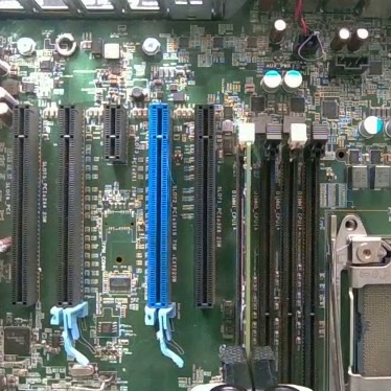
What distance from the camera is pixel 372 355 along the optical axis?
18.2 centimetres

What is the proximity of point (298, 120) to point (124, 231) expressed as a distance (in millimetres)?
97

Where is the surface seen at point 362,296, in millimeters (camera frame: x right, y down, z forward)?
(77, 47, 183)

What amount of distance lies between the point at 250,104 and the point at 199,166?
0.039 metres

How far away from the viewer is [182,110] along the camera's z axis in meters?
0.196

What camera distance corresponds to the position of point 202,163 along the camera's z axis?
0.188m

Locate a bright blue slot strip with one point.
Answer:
(157,212)

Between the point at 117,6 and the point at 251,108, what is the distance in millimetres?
75

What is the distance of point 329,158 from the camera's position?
7.48 inches

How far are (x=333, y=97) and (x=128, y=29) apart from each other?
0.336 feet

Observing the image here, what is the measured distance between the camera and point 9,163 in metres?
0.201

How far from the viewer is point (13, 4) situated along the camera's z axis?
7.54 inches

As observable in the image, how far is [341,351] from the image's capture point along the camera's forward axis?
0.595ft

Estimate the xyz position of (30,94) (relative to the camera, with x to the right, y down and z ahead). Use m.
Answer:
(-0.077, -0.048, 0.201)

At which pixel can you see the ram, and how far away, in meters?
(244, 244), 0.184 meters

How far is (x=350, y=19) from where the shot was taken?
0.190m
